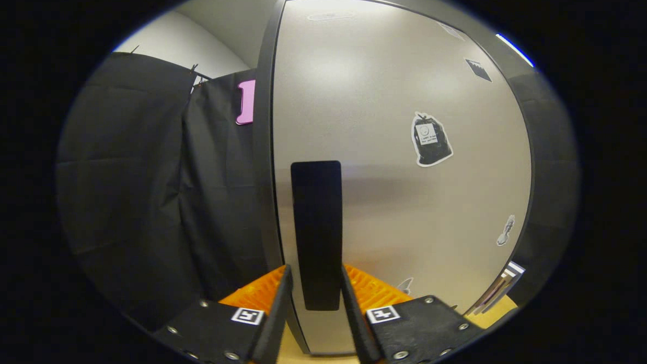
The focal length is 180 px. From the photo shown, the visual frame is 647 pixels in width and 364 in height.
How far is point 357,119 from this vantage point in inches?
5.31

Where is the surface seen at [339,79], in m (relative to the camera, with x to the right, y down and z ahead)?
(0.014, -0.103, 0.132)

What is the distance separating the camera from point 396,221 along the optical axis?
0.464 ft

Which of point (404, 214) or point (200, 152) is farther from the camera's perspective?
point (200, 152)

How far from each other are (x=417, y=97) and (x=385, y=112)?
0.134 feet

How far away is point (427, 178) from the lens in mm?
138

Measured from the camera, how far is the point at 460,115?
12.9 cm

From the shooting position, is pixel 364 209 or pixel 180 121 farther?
pixel 180 121

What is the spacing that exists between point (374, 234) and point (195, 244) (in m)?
1.106

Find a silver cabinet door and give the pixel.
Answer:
[400,165]

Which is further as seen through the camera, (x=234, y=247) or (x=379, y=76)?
(x=234, y=247)

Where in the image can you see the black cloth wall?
(144,193)

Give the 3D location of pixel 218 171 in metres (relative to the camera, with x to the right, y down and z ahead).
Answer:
(-0.595, -0.077, 0.898)

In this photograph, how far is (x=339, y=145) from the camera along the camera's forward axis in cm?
13.7

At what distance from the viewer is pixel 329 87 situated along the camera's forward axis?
0.133 m

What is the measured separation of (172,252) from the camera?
65.4cm

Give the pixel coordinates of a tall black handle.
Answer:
(317, 214)

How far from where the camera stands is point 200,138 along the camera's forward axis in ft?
2.939

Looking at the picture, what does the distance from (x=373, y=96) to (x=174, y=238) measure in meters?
1.136

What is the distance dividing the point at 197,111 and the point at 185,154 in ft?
1.177
